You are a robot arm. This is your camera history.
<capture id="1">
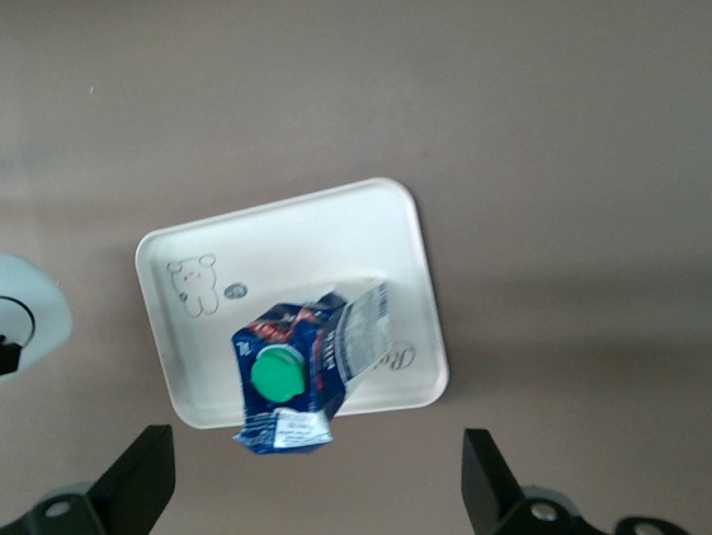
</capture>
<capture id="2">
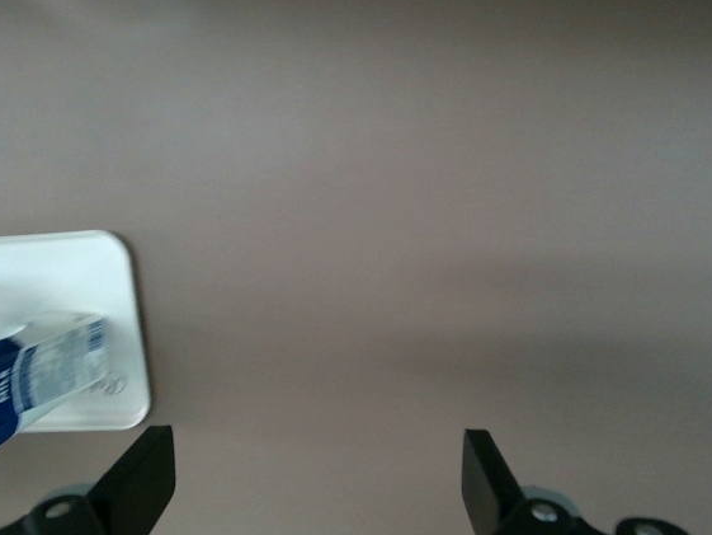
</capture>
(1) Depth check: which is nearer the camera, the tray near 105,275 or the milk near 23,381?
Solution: The milk.
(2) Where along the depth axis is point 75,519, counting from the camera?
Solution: ~0.104 meters.
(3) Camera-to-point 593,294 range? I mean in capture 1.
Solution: ~0.427 meters.
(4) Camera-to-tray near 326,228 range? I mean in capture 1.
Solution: ~0.479 meters.
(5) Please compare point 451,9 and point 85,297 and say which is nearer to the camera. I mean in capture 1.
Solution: Point 451,9.
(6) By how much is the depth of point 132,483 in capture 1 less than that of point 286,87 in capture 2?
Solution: 0.353 meters.
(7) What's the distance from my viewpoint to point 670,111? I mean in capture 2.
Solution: ~0.442 meters.
